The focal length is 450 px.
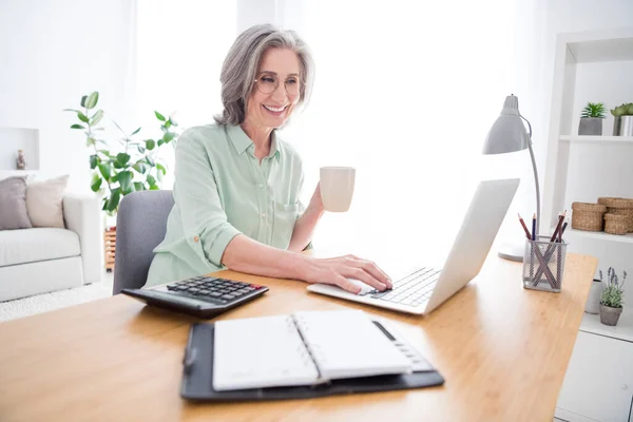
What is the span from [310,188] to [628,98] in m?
1.84

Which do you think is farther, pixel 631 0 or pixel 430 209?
pixel 430 209

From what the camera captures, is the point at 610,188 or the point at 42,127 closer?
the point at 610,188

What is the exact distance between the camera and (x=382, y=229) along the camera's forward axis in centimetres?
279

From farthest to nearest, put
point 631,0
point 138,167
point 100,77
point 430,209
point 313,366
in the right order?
1. point 100,77
2. point 138,167
3. point 430,209
4. point 631,0
5. point 313,366

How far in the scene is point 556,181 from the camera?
6.39ft

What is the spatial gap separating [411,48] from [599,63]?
969 millimetres

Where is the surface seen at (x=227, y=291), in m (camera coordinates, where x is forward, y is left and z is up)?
(0.76, 0.15, -0.14)

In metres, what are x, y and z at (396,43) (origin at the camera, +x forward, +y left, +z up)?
(2.69, -0.47, 0.99)

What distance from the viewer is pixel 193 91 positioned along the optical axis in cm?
415

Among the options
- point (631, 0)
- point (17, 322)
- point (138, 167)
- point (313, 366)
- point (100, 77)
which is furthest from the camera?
point (100, 77)

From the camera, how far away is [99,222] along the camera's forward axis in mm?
3369

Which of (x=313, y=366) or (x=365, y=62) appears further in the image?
(x=365, y=62)

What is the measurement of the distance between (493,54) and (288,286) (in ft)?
6.73

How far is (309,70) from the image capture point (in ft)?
4.91

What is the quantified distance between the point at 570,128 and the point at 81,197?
123 inches

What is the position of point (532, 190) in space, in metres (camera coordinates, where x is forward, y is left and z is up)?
(2.28, -1.08, 0.10)

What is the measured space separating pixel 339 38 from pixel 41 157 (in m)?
2.85

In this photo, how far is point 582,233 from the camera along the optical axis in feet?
5.94

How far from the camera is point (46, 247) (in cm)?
307

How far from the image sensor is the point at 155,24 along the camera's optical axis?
4.37 m

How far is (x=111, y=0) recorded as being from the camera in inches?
169

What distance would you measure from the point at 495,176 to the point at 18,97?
12.3 ft
